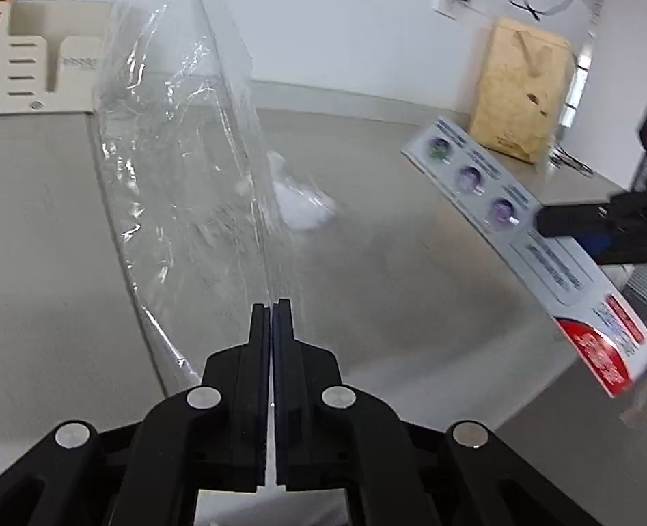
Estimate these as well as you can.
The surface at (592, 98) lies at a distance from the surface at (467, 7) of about 121 centimeters.
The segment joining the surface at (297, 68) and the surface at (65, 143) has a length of 49 centimeters.
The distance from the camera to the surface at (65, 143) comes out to 41 centimeters.
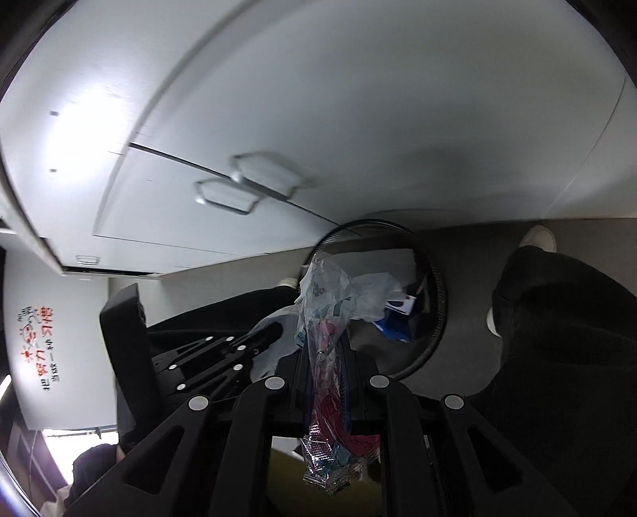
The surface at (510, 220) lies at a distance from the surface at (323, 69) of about 51 centimeters.
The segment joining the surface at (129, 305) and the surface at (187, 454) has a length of 11 centimeters.
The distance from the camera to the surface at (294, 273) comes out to 76 centimeters.
